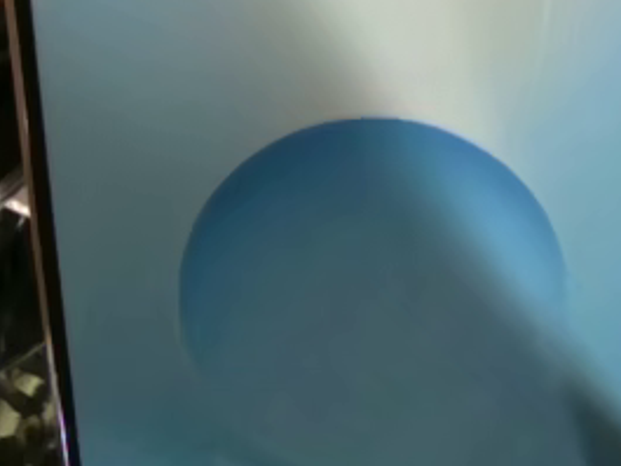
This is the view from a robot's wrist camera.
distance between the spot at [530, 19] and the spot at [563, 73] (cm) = 0.6
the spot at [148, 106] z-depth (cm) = 7.4
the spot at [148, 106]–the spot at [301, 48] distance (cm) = 1.6
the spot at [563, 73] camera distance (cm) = 6.9
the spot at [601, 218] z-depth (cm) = 7.3
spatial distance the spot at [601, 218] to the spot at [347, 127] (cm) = 2.6
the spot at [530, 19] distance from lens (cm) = 6.8
